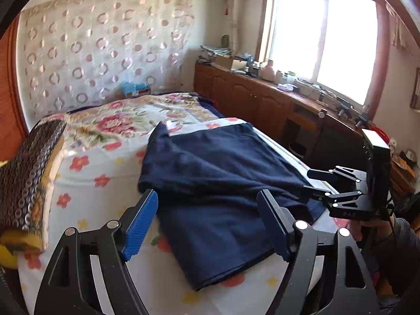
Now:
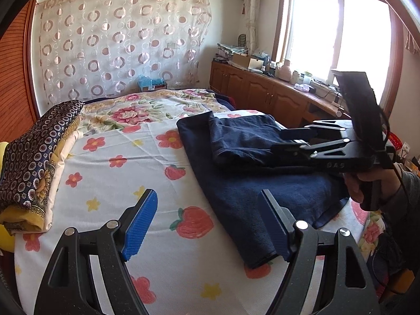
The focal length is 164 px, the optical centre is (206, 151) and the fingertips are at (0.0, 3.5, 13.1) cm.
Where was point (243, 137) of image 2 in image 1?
[221, 148]
